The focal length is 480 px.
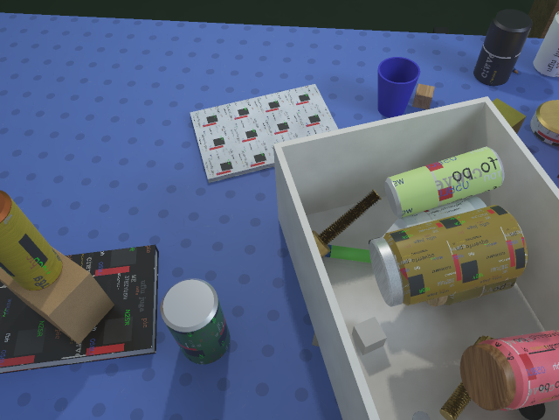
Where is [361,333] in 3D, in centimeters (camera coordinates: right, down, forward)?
(10.3, 15.6, 60.8)

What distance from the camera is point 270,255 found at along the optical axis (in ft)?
2.353

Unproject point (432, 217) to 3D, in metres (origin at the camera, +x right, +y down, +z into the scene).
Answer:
(0.187, 0.009, 0.586)

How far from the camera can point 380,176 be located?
2.363 feet

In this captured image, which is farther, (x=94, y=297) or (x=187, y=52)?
(x=187, y=52)

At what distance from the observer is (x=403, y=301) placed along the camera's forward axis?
51.9 centimetres

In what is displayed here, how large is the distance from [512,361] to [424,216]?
0.617 feet

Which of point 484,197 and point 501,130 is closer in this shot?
point 501,130

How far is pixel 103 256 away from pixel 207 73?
0.442 m

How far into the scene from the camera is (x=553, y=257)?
1.911 feet

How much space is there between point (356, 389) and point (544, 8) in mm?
2270

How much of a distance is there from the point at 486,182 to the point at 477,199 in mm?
28

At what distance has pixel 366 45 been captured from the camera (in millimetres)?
995

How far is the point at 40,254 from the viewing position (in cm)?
53.3

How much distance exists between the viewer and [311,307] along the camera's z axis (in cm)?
62.2

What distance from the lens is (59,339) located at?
63.2 cm

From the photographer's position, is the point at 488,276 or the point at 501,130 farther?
the point at 501,130
